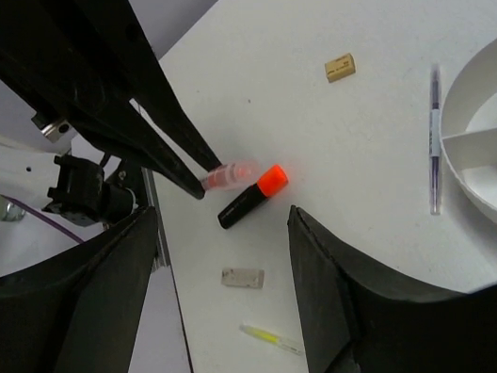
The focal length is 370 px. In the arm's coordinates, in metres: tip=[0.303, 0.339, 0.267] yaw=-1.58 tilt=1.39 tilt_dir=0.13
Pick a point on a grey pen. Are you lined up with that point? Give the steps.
Grey pen: pixel (436, 83)
Where the gripper would land, going straight down: (397, 291)
Gap right in the picture ~ 0.074 m
Gap up in the picture ~ 0.194 m
Picture right, in the arm's axes = (cos(yaw), sin(yaw)) = (cos(-1.58), sin(-1.58)) = (-0.009, -1.000)
Picture up, in the arm's axes = (-sin(yaw), cos(yaw)) = (1.000, -0.009)
Move = gap right * picture right + gap up * picture up = 0.074 * (-0.009, -1.000) + 0.194 * (1.000, -0.009) = (0.193, -0.076) m
Goal = tip + move = (0.303, 0.339) + (0.193, -0.076) = (0.496, 0.263) m
Length of the move = sqrt(0.193**2 + (-0.076)**2) = 0.207 m
Lined up (within 0.02 m)? 0.207 >= 0.02, so no
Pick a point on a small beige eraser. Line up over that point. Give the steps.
Small beige eraser: pixel (342, 67)
Where the gripper would land, going straight down: (397, 291)
Gap right in the picture ~ -0.013 m
Gap up in the picture ~ 0.253 m
Picture right, in the arm's axes = (cos(yaw), sin(yaw)) = (cos(-1.58), sin(-1.58)) = (-0.009, -1.000)
Picture up, in the arm's axes = (-sin(yaw), cos(yaw)) = (1.000, -0.009)
Move = gap right * picture right + gap up * picture up = -0.013 * (-0.009, -1.000) + 0.253 * (1.000, -0.009) = (0.253, 0.011) m
Goal = tip + move = (0.303, 0.339) + (0.253, 0.011) = (0.556, 0.350) m
Length of the move = sqrt(0.253**2 + 0.011**2) = 0.253 m
Lined up already (within 0.02 m)? 0.253 >= 0.02, so no
